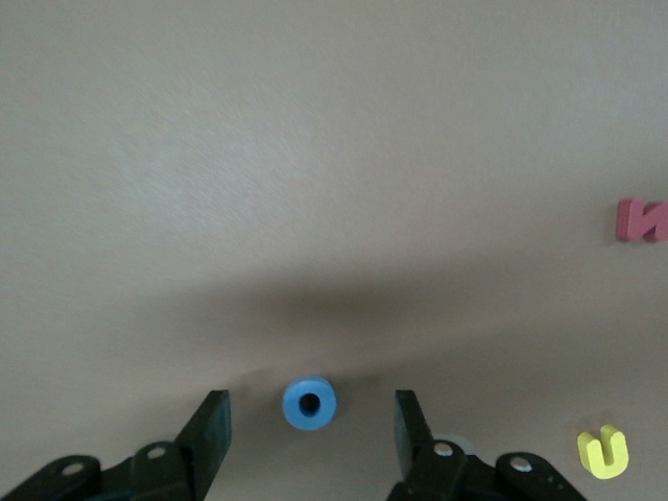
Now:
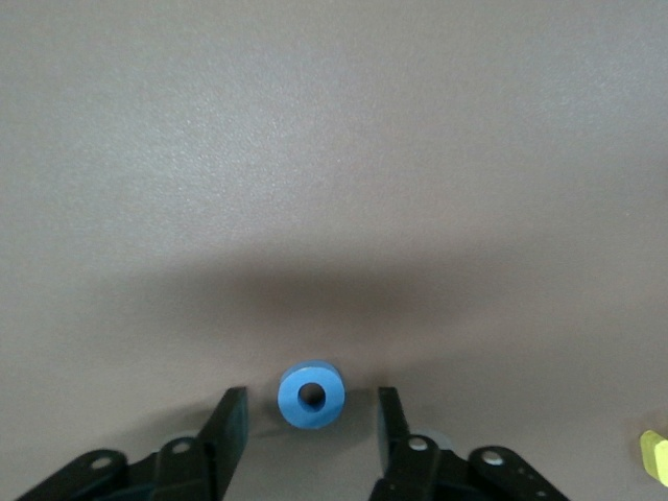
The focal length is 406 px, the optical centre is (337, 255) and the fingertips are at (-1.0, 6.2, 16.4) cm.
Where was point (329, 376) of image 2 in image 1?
[323, 387]
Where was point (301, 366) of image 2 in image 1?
[301, 380]
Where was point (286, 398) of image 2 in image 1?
[289, 404]
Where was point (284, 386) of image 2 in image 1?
[287, 395]
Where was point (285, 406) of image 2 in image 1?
[287, 411]
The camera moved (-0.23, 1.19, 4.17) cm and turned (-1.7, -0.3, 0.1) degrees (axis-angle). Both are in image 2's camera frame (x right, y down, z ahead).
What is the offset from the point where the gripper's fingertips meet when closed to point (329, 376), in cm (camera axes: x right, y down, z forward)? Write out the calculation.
Match in image 1: (323, 387)
Lens distortion: small
Without the rotation = (323, 387) rotated by (1.7, 0.3, -0.1) degrees = (325, 374)
Disparity in x = 325 − 329 = -4 px, too small to triangulate
Depth ≈ 15.2 cm
Right of the camera = (x − centre x) × depth ÷ focal length = (329 − 337) × 15.2 ÷ 406 = -0.3 cm
Down from the camera = (y − centre y) × depth ÷ focal length = (376 − 255) × 15.2 ÷ 406 = 4.5 cm
From the fingertips = (right, down, depth) − fingertips = (-0.3, 4.5, 15.2) − (-1.0, 6.2, 16.4) = (0.7, -1.7, -1.2) cm
Between the fingers? maybe
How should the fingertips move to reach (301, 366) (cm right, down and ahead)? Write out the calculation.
Match in image 1: (301, 380)
Lens distortion: small
Without the rotation = (301, 380) rotated by (1.7, 0.3, -0.1) degrees = (304, 367)
Disparity in x = 304 − 301 = 3 px, too small to triangulate
Depth ≈ 15.4 cm
Right of the camera = (x − centre x) × depth ÷ focal length = (301 − 337) × 15.4 ÷ 406 = -1.4 cm
Down from the camera = (y − centre y) × depth ÷ focal length = (366 − 255) × 15.4 ÷ 406 = 4.2 cm
From the fingertips = (right, down, depth) − fingertips = (-1.4, 4.2, 15.4) − (-1.0, 6.2, 16.4) = (-0.4, -2.0, -1.0) cm
Between the fingers? no
